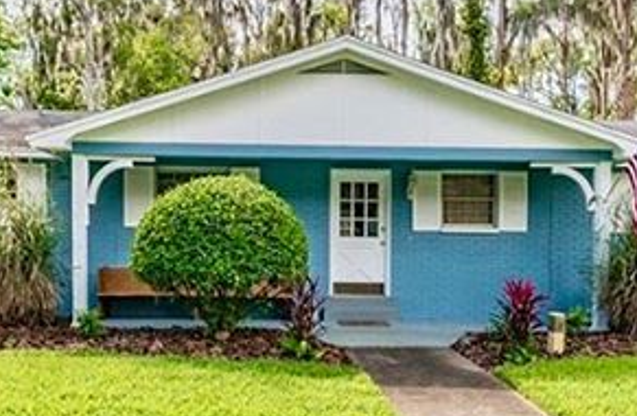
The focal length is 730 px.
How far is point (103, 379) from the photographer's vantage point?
7.19 metres

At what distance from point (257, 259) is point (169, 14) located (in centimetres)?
1734

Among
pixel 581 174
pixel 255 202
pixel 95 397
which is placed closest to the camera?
pixel 95 397

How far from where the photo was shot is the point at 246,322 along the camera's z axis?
34.7 feet

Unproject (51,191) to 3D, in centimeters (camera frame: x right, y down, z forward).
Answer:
(-414, -26, 1141)

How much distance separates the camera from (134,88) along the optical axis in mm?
23776

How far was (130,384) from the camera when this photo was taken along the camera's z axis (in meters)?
7.01

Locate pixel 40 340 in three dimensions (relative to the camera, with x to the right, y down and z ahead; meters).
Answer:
(-3.49, 1.66, 9.25)

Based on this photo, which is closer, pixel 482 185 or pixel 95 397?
pixel 95 397

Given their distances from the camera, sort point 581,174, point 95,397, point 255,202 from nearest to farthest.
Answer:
point 95,397 < point 255,202 < point 581,174

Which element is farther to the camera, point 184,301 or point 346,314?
point 346,314

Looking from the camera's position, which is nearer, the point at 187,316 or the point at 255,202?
the point at 255,202

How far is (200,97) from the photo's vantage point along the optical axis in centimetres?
1020

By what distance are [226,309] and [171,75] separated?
1617 cm

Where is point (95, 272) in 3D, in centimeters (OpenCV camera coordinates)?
(-339, 98, 1118)

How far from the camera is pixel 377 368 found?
318 inches

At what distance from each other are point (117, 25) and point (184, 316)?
13.6m

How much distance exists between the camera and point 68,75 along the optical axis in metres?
24.1

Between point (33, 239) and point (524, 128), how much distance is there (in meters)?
7.01

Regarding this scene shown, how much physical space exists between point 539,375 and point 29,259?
22.1 feet

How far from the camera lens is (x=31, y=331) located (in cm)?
972

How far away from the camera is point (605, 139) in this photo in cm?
1031

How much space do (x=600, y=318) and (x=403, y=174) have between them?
142 inches
